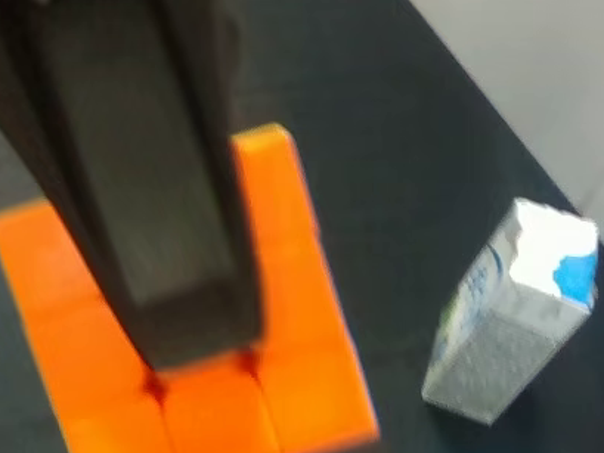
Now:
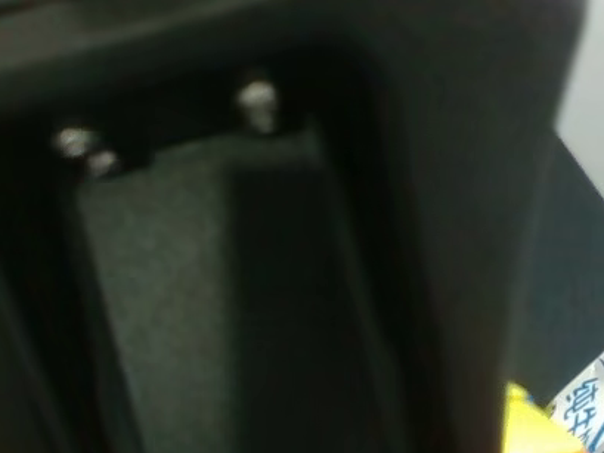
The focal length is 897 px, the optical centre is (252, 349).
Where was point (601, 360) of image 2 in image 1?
[490, 247]
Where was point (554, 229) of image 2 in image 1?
[467, 154]
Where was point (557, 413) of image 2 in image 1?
[462, 299]
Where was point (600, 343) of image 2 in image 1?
hidden
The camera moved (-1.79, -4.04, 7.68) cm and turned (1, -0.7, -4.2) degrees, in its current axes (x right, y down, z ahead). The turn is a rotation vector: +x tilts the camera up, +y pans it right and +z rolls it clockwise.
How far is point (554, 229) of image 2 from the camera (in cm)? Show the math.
Match in image 1: (467, 154)
Lens distortion: small
With the camera's turn undone = (467, 154) rotated by (-1, 0.7, 4.2) degrees = (491, 186)
Disparity in x = 491 - 554 = -63 px
Pixels from centre = 491 - 252 = 239 px
Depth = (focal length * move right - pixels from centre * move ahead) / disparity = (897 * (-1.79) - 239 * 7.68) / (-63) = (-1605.63 - 1835.52) / (-63) = -3441.15 / (-63) = 54.6 cm
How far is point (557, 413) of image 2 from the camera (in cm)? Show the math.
Match in image 1: (462, 299)
Lens distortion: small
With the camera's turn undone = (462, 299) rotated by (-1, 0.7, 4.2) degrees = (476, 330)
Disparity in y = 330 - 413 = -83 px
Pixels from centre = 330 - 349 = -19 px
Depth = (focal length * move down - pixels from centre * move ahead) / disparity = (897 * (-4.04) - (-19) * 7.68) / (-83) = (-3623.88 - (-145.92)) / (-83) = -3477.96 / (-83) = 41.9 cm
